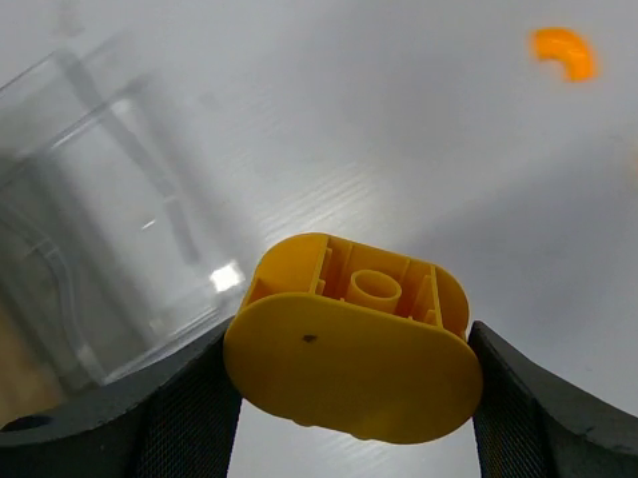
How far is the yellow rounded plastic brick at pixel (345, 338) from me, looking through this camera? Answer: 12.1 cm.
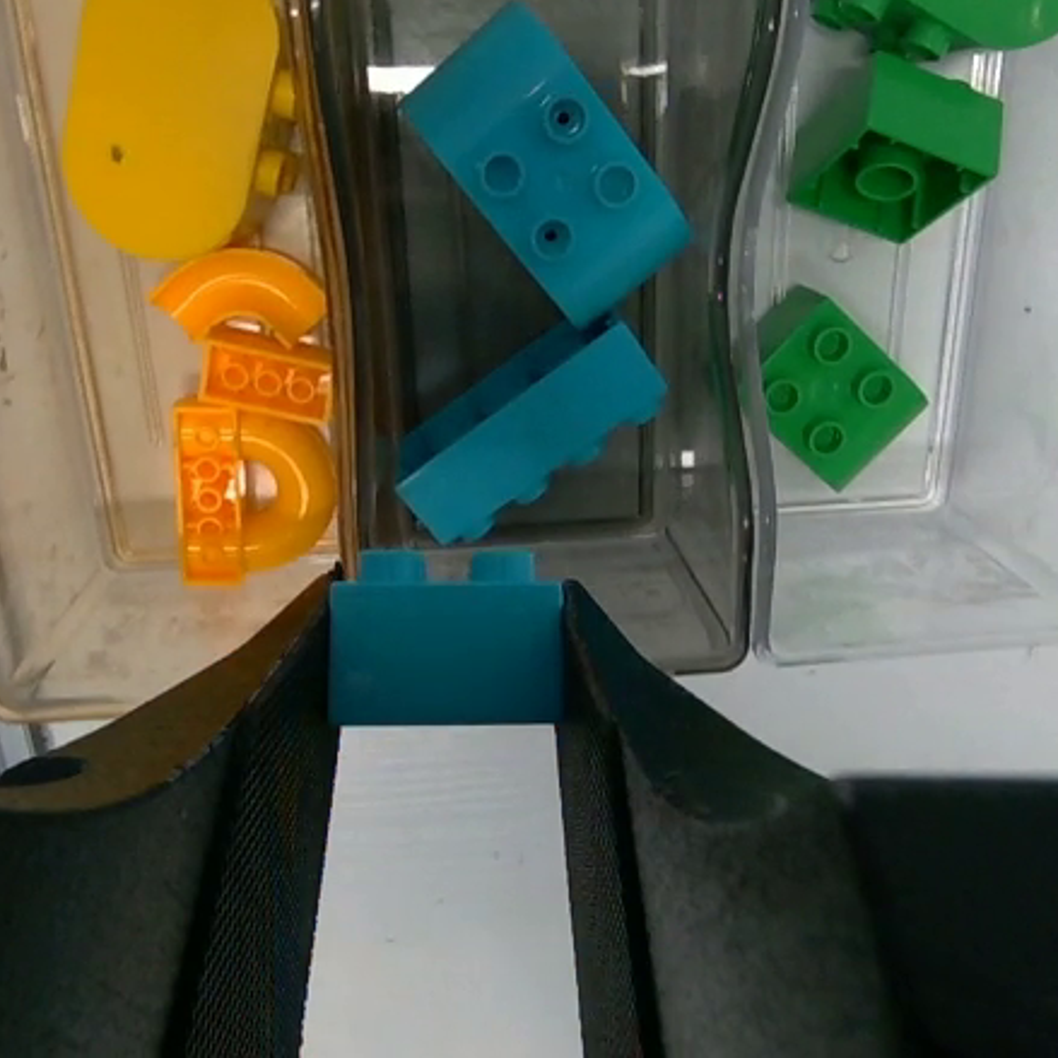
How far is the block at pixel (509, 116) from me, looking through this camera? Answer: 18.3 cm.
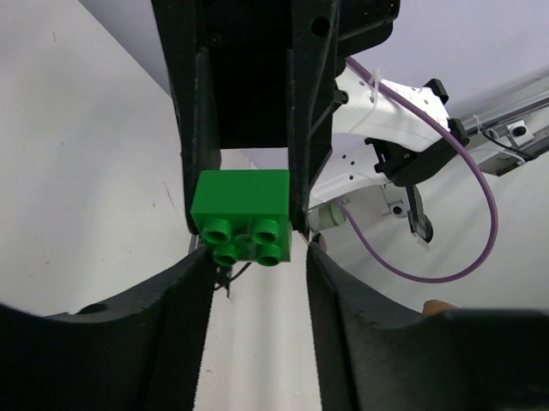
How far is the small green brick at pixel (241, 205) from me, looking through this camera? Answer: 10.8 cm.
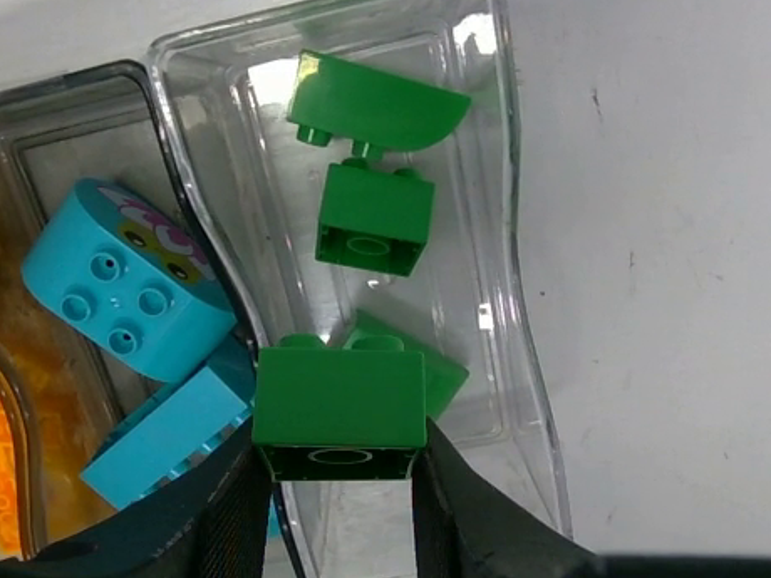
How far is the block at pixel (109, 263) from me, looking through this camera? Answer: 18.6 cm.
